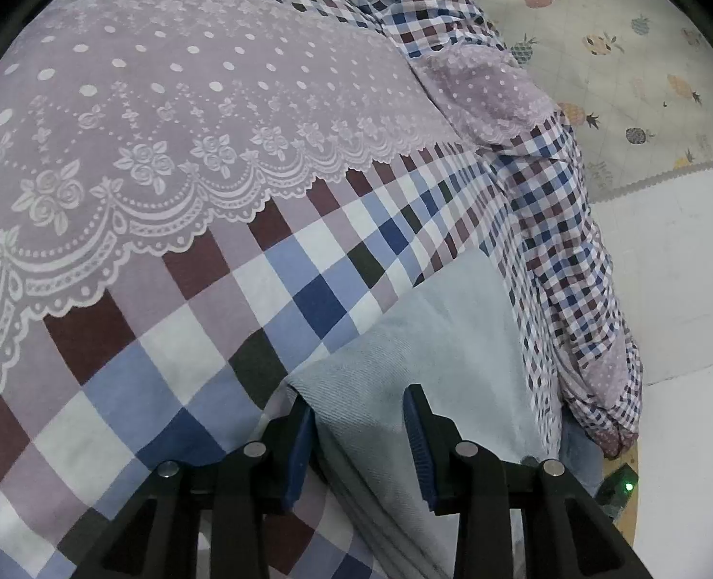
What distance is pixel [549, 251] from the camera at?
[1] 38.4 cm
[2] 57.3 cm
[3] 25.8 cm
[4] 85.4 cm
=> 2
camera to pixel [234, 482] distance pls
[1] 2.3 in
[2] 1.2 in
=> 1
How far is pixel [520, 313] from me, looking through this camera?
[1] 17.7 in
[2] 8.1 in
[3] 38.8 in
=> 1
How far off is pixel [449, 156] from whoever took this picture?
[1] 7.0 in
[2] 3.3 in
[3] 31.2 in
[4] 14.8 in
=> 4
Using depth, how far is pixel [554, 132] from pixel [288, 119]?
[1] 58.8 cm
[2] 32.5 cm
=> 1
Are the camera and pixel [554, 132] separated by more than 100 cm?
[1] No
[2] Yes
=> 1
